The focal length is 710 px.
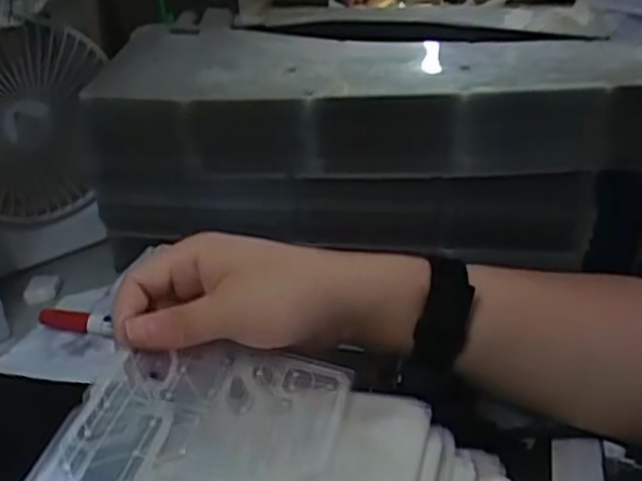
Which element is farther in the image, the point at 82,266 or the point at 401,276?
the point at 82,266

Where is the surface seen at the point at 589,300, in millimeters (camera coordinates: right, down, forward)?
(150, 34, 396)

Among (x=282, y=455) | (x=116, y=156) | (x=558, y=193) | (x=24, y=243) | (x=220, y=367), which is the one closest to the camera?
(x=282, y=455)

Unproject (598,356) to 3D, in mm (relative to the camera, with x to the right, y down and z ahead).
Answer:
(151, 63, 386)

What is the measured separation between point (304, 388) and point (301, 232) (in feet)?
0.59

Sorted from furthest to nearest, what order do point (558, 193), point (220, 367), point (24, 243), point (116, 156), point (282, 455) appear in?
point (24, 243)
point (116, 156)
point (558, 193)
point (220, 367)
point (282, 455)

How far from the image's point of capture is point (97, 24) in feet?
3.15

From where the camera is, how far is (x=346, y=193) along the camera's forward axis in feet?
1.66

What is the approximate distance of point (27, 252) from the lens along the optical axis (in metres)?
0.62

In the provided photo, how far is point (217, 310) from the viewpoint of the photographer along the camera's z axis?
370mm

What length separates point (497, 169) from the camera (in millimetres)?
474

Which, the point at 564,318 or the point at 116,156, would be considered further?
the point at 116,156

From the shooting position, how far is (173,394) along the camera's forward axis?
0.36m

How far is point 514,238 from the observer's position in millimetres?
496

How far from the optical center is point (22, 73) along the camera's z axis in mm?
556

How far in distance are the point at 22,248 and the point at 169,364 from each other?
1.023ft

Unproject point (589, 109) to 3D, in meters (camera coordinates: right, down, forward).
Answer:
(0.165, -0.080, 0.441)

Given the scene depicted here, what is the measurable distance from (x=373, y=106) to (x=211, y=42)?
6.84 inches

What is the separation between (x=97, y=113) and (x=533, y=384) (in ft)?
1.13

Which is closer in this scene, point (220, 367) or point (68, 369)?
point (220, 367)

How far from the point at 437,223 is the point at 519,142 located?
0.264 feet

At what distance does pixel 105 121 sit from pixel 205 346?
214 mm

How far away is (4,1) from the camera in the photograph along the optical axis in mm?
437
